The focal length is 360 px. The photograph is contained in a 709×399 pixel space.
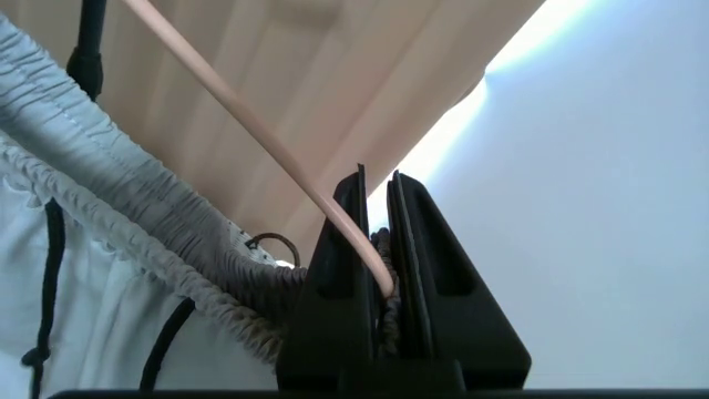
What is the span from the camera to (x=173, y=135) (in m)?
0.787

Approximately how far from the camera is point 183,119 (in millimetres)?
763

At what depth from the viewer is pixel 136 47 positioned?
622 mm

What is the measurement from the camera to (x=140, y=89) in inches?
26.94

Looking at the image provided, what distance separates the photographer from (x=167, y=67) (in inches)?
26.18

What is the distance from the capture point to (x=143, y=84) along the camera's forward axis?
0.679 meters

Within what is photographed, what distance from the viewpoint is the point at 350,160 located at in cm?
100.5

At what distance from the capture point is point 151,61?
0.648 meters

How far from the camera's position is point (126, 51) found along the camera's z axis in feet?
2.053
